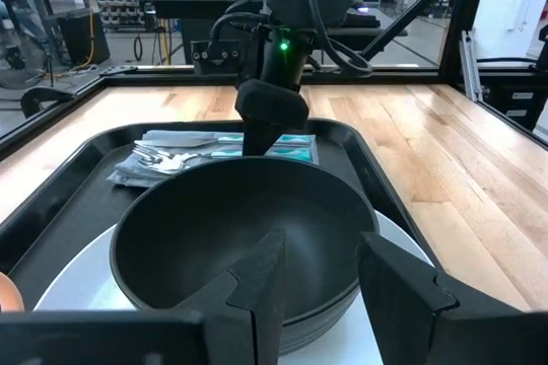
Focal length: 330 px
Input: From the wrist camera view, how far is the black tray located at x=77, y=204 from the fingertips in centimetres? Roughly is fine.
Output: 34 cm
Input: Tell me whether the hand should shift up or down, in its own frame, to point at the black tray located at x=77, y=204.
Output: down
